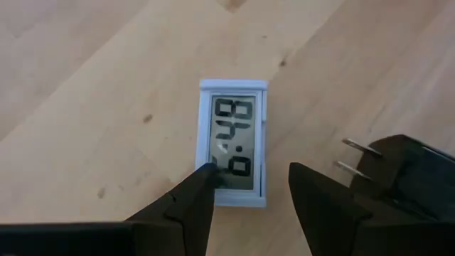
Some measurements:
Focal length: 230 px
how far is the small white-and-blue digital display seen at (232,143) off the gripper centerline, left or right? In inches, please. Reply in plain English.
0.3 inches to the left, more or less.
What distance is the small white-and-blue digital display seen at (232,143) from the camera at? In inches, please. Reply in plain English.
Maybe 4.6 inches.
Looking at the wrist camera feed, what's the up/down separation between the small white-and-blue digital display seen at (232,143) and the gripper's pointing line? In inches, please. Reply in plain English.
Should be 0.4 inches up.
